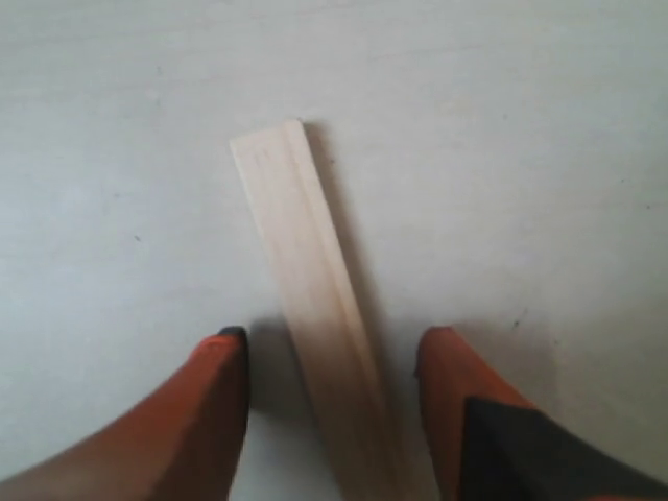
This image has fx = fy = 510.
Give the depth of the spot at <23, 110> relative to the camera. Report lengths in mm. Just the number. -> 121
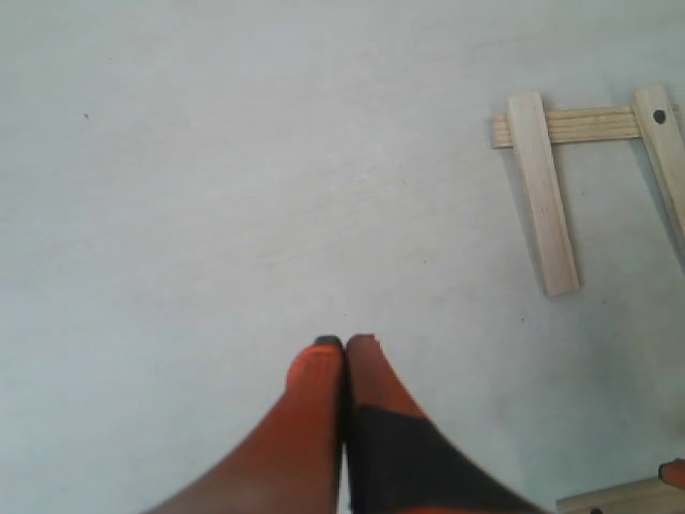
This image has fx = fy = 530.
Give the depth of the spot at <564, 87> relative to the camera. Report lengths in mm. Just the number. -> 305
